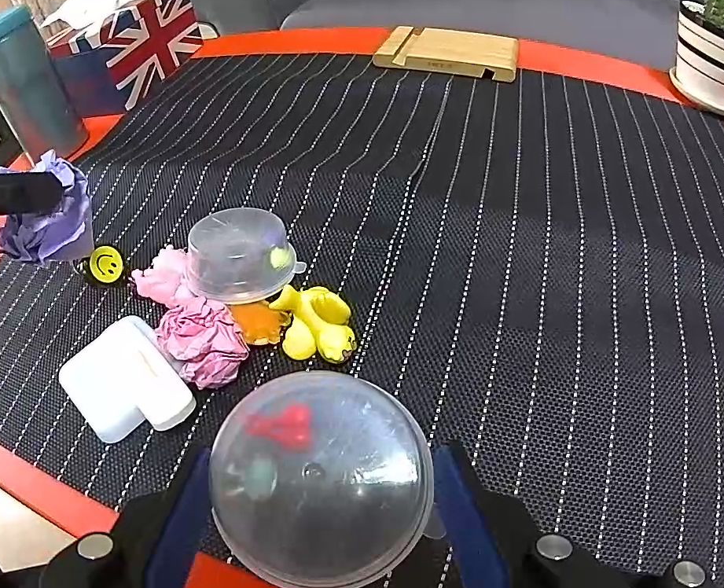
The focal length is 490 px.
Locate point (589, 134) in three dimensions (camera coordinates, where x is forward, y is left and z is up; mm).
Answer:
(323, -172, 122)

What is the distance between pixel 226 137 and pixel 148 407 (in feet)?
0.789

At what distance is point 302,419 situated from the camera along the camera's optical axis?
0.391ft

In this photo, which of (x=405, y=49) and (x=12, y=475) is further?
(x=405, y=49)

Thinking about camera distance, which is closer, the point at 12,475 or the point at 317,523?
the point at 317,523

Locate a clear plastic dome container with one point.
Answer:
(321, 483)

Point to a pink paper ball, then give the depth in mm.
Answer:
(203, 339), 196 mm

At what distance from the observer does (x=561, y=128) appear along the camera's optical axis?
329 mm

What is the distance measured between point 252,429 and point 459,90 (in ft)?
1.128

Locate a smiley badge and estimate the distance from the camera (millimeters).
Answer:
(103,262), 258 millimeters

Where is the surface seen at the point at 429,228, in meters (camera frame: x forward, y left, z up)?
(0.267, -0.038, 0.037)

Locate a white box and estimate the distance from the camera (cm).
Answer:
(123, 379), 20.1 cm

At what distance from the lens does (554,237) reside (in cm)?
25.7

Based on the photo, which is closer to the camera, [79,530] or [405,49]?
[79,530]

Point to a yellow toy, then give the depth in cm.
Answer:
(316, 318), 21.3 cm

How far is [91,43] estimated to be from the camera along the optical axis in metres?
0.357

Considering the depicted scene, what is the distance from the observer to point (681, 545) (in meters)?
0.149

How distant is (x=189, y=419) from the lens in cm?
20.6

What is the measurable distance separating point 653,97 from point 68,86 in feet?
1.848

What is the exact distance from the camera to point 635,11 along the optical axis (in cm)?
63.1

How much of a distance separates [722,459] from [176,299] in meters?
0.284

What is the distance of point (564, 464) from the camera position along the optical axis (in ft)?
0.591
